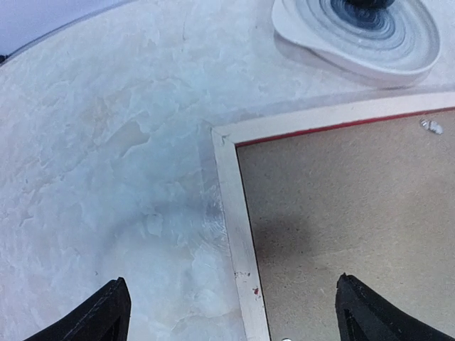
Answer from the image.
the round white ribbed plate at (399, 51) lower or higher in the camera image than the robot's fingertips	higher
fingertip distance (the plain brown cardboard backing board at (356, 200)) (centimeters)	11.6
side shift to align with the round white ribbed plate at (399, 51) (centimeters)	right 16.7
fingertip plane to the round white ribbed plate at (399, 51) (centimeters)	15.6
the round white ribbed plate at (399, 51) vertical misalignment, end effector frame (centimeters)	up 11.0
